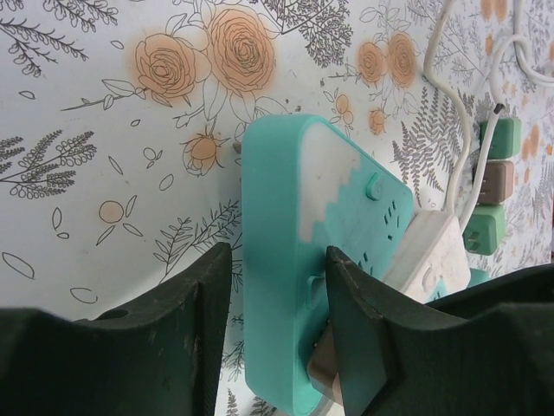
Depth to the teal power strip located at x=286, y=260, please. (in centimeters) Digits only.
13.6
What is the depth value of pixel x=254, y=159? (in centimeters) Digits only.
13.3
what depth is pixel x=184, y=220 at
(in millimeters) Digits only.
156
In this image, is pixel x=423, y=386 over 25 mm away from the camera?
Yes
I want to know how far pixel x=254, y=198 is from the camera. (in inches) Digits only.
5.4
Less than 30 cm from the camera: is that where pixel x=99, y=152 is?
Yes
